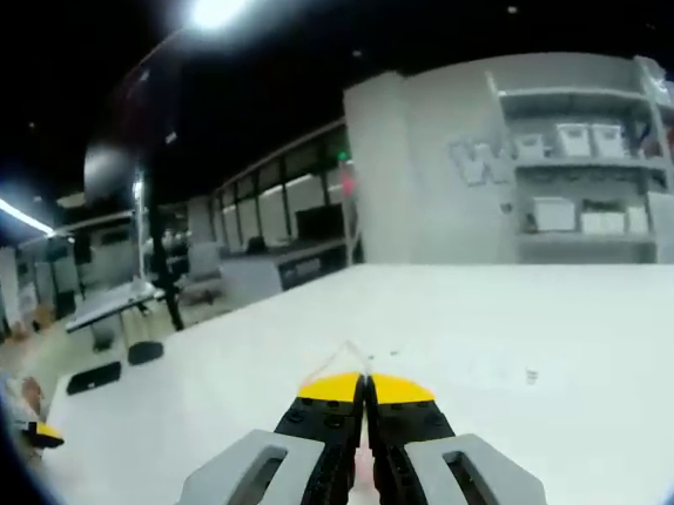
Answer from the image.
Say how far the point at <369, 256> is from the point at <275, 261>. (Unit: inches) Roughly 42.5 in.
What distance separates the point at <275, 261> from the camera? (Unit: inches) The camera is 81.7 in from the point at <275, 261>.
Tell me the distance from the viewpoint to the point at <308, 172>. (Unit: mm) It's roughly 3901 mm from the lens.
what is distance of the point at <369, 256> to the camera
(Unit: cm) Maybe 270.7 cm.
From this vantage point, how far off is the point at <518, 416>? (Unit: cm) Somewhere near 15.9 cm.
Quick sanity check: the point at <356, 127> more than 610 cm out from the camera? No.
